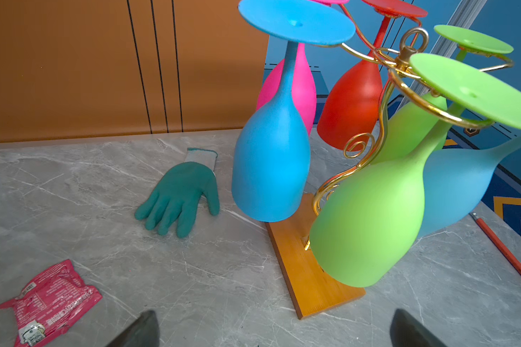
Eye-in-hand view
**Discarding the one that sits higher in the picture, which of the teal glove or the red snack packet at (54,300) is kept?**
The red snack packet

**Approaching the red snack packet at (54,300) to sweep it apart from the teal glove: come at it from the right or left, in camera terms?**
Right

**To shift a zoomed-in viewing window from the red snack packet at (54,300) over to the teal glove, would the window move left or right?**
Right

**If a second camera were placed far out along the first camera's view direction, facing back at it, which object would it see as closer, the teal glove or the red snack packet at (54,300)?**
The teal glove

**Suppose you list the objects from nearest to farthest relative to the camera. Is the teal glove listed later than the red snack packet at (54,300)?**
Yes

